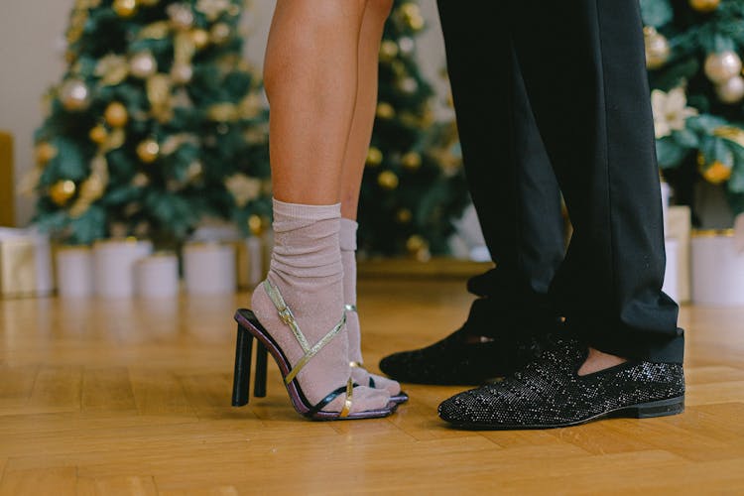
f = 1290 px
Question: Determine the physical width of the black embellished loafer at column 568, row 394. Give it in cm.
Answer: 10 centimetres.

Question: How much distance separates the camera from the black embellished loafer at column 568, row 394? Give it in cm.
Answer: 151 centimetres.

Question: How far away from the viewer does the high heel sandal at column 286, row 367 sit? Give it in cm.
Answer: 156 centimetres.

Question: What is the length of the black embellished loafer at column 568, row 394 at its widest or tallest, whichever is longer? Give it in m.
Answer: 0.29 metres.

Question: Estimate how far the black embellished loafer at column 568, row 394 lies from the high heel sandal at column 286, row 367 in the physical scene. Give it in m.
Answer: 0.34 metres.

